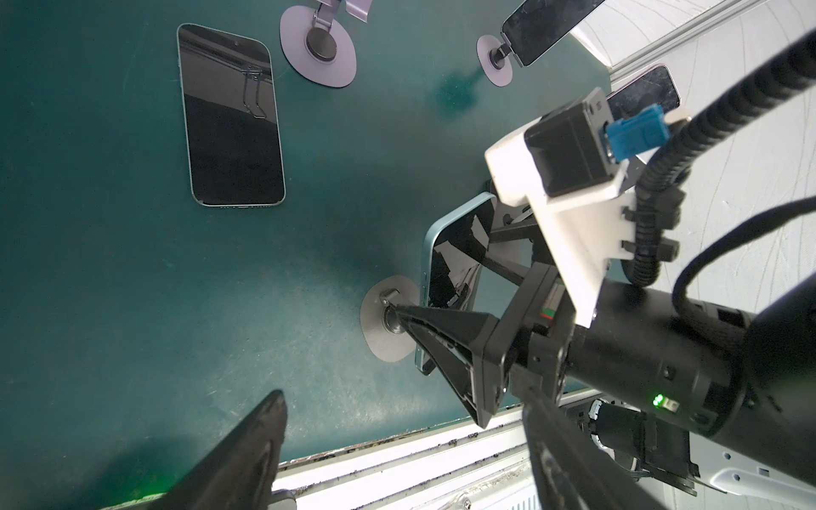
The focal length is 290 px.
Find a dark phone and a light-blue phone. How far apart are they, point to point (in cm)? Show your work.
Dark phone: pixel (225, 62), depth ≈ 25.6 cm
Light-blue phone: pixel (451, 270), depth ≈ 20.1 cm
Difference across the image ≈ 25.6 cm
Depth difference = 25.6 - 20.1 = 5.5 cm
Distance = √(difference across the image² + depth difference²) = √(25.6² + 5.5²) = 26.2 cm
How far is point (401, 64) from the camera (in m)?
0.373
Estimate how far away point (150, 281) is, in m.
0.212
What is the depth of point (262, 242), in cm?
25.6
